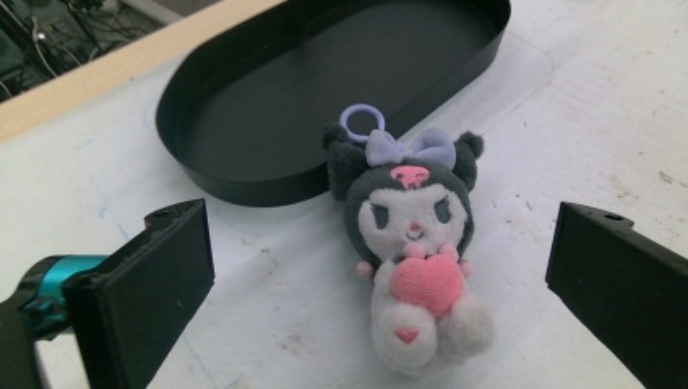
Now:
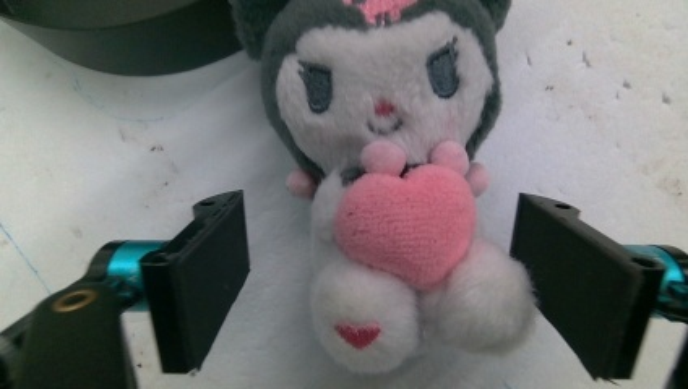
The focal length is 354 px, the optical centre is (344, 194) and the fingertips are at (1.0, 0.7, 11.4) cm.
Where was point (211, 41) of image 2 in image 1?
[305, 189]
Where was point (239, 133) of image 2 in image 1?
[317, 243]
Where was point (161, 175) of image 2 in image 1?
[267, 267]
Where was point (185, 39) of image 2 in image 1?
[292, 189]
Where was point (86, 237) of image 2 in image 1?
[215, 306]
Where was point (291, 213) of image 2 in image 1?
[350, 294]
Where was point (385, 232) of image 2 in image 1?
[418, 282]
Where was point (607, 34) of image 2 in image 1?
[539, 192]
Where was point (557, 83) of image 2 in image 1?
[513, 218]
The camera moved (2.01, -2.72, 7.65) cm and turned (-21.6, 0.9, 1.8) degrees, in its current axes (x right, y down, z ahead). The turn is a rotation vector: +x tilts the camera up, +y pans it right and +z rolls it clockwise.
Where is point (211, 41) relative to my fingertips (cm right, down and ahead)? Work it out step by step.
In image 1: (305, 189)
Lens distortion: small
Without the rotation = (305, 189) rotated by (21.6, -0.9, -1.8) degrees = (294, 49)
Shift in x = 294 - 211 = 83 px
Pixels from centre = 294 - 344 = -50 px
Depth = (focal length × move right - pixels from centre × move ahead) / shift = (354 × 2.01 - (-50) × 7.65) / 83 = (711.54 - (-382.5)) / 83 = 1094.04 / 83 = 13.2 cm
Right of the camera = (x - centre x) × depth / focal length = (211 - 344) × 13.2 / 354 = -5.0 cm
Down from the camera = (y - centre y) × depth / focal length = (41 - 194) × 13.2 / 354 = -5.7 cm
Offset = (right, down, depth) - fingertips = (-5.0, -5.7, 13.2) - (1.0, 0.7, 11.4) = (-6.0, -6.4, 1.8) cm
If I closed now, would that point be between the fingertips? no
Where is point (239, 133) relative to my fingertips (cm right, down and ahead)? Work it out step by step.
In image 1: (317, 243)
Lens distortion: small
Without the rotation = (317, 243) rotated by (21.6, -0.9, -1.8) degrees = (310, 109)
Shift in x = 310 - 239 = 71 px
Pixels from centre = 310 - 344 = -34 px
Depth = (focal length × move right - pixels from centre × move ahead) / shift = (354 × 2.01 - (-34) × 7.65) / 71 = (711.54 - (-260.1)) / 71 = 971.64 / 71 = 13.7 cm
Right of the camera = (x - centre x) × depth / focal length = (239 - 344) × 13.7 / 354 = -4.1 cm
Down from the camera = (y - centre y) × depth / focal length = (133 - 194) × 13.7 / 354 = -2.4 cm
Offset = (right, down, depth) - fingertips = (-4.1, -2.4, 13.7) - (1.0, 0.7, 11.4) = (-5.1, -3.1, 2.3) cm
If I closed now, would that point be between the fingertips? no
